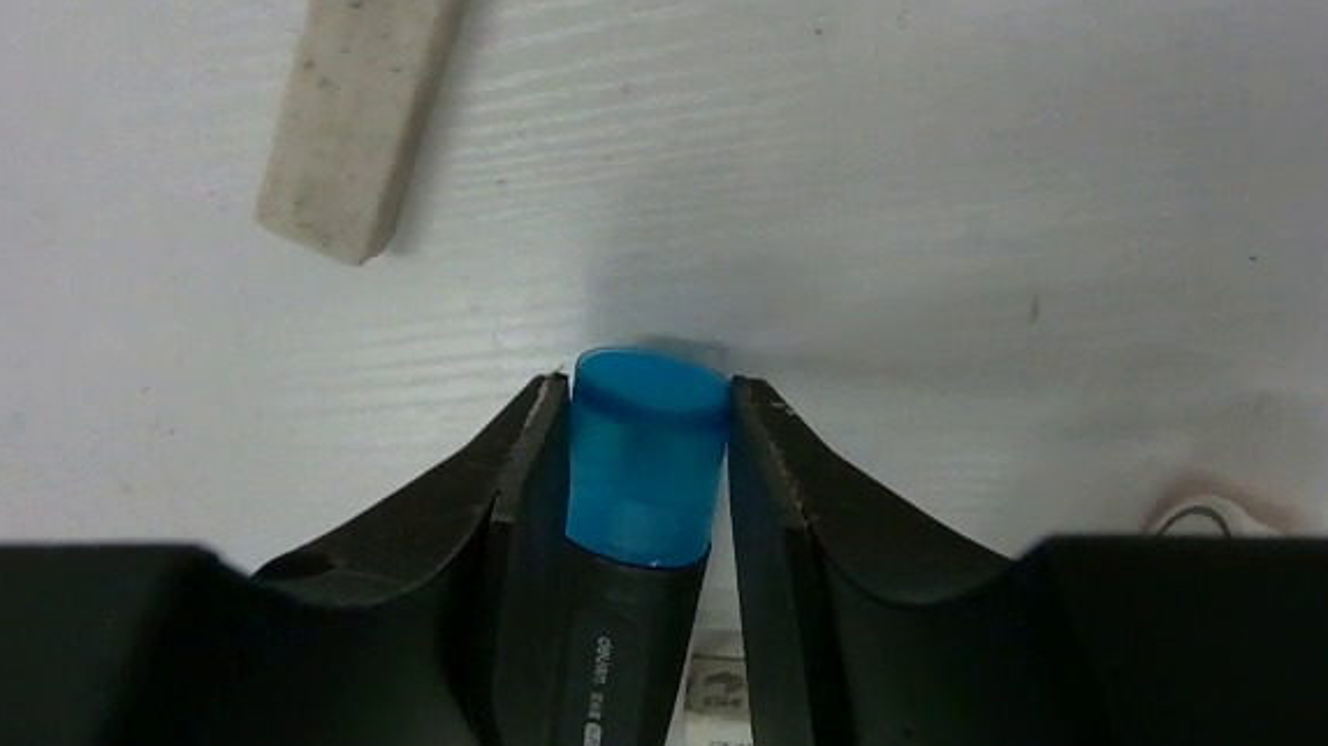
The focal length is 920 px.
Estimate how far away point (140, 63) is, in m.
0.157
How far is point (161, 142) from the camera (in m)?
0.161
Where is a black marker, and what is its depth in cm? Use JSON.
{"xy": [610, 714], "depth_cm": 15.5}
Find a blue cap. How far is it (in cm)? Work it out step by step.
Location: (645, 462)
Edges: (638, 563), (655, 353)
Size in the image = sqrt((655 - 638)^2 + (563 - 353)^2) = 211 px
True size ≈ 3.3 cm
Depth = focal length * true size / size in the image = 920 * 3.3 / 211 = 14.4 cm
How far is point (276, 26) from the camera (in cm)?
15.0
